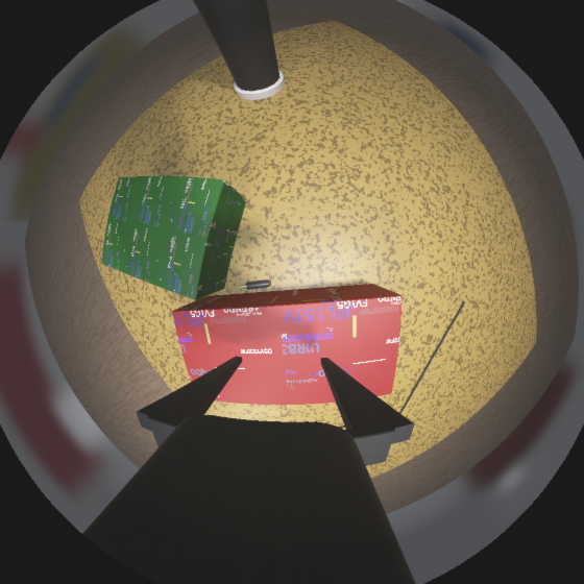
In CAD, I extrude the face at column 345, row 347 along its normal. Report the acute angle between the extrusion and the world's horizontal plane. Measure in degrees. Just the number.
90
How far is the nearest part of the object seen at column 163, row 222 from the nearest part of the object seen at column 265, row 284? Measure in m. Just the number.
0.024
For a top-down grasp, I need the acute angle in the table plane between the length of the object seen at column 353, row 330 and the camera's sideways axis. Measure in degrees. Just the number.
5
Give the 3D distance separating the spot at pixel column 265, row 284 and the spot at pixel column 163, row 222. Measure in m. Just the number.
0.157
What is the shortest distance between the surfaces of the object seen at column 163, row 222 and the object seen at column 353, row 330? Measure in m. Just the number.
0.009
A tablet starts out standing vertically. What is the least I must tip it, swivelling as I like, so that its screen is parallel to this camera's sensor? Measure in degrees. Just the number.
80
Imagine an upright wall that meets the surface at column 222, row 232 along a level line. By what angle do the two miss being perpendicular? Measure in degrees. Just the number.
90
